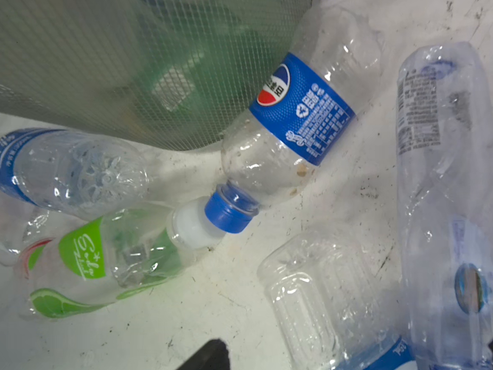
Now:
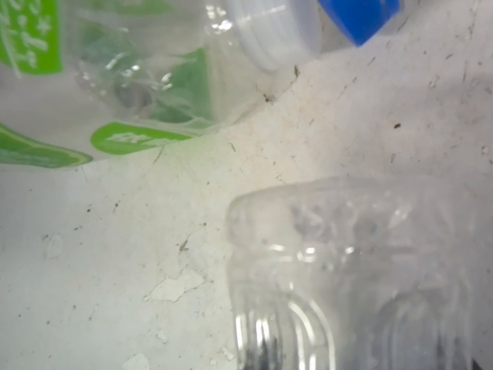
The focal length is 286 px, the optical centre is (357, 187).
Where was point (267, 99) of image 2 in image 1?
[209, 250]
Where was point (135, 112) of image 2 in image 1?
[139, 283]
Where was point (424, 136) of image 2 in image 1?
[287, 260]
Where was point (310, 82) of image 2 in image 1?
[230, 238]
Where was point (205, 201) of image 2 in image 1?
[181, 313]
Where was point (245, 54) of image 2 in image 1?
[188, 247]
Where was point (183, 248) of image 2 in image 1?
[170, 345]
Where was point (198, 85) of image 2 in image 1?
[168, 262]
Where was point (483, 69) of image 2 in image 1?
[309, 223]
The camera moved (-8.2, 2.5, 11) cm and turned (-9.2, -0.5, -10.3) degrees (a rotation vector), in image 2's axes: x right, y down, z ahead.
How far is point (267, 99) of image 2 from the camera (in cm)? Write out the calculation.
Match in image 1: (209, 250)
Lens distortion: small, but non-square pixels can throw off triangulation
Estimated depth ≈ 13.0 cm
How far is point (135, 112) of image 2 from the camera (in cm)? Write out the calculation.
Match in image 1: (139, 283)
Lens distortion: small, but non-square pixels can throw off triangulation
Estimated depth ≈ 9.5 cm
